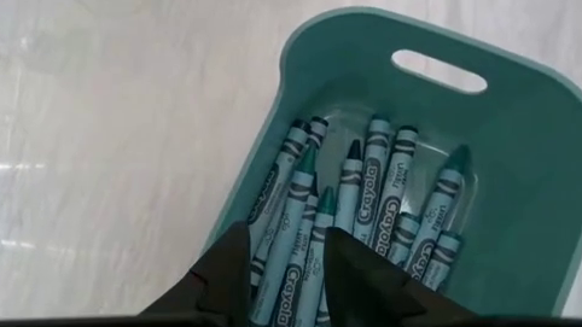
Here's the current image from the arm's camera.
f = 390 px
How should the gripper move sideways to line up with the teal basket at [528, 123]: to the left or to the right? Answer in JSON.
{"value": "right"}
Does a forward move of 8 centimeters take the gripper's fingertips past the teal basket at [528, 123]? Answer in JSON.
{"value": true}
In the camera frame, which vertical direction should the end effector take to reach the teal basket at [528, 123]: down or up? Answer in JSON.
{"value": "up"}
